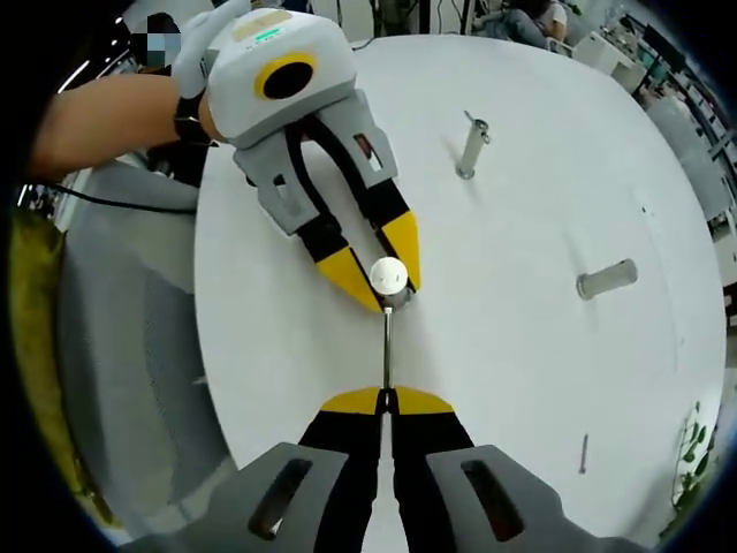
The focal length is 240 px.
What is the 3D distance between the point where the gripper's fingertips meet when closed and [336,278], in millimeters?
70

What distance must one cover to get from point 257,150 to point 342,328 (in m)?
0.14

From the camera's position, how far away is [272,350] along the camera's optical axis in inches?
7.13

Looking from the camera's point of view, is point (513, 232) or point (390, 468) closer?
point (390, 468)

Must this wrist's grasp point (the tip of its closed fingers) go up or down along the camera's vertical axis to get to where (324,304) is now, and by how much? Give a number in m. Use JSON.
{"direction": "up", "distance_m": 0.043}

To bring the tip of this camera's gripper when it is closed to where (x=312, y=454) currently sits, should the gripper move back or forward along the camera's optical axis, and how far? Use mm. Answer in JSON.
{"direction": "back", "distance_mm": 74}

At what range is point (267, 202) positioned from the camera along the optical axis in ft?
0.40

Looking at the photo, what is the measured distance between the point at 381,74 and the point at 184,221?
33.1 centimetres

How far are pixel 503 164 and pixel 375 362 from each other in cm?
22.4

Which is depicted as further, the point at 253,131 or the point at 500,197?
the point at 500,197

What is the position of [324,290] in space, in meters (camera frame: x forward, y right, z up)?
(0.190, -0.044, -0.008)

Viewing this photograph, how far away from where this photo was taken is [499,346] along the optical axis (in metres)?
0.17

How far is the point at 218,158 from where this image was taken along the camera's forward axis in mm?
244

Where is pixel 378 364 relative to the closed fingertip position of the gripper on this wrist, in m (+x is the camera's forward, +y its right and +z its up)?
(0.048, -0.005, 0.000)

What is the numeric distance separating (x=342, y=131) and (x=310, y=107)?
0.079 ft

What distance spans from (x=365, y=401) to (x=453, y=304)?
112 millimetres

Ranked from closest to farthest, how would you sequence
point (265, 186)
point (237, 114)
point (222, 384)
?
point (237, 114) < point (265, 186) < point (222, 384)

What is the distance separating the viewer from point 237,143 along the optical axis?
9.7cm

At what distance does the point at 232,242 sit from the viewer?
0.685 ft

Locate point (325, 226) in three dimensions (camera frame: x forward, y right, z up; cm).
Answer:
(12.8, -3.0, 3.0)

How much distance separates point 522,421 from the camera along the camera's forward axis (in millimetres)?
151

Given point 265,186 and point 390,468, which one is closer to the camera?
point 265,186

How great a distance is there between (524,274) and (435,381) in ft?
0.37

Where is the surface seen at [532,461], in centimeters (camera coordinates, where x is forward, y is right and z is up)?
(13.9, 13.5, -16.0)

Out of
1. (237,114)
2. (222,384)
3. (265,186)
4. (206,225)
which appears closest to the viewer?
(237,114)

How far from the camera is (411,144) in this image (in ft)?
0.72

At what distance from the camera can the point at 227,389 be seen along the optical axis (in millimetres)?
175
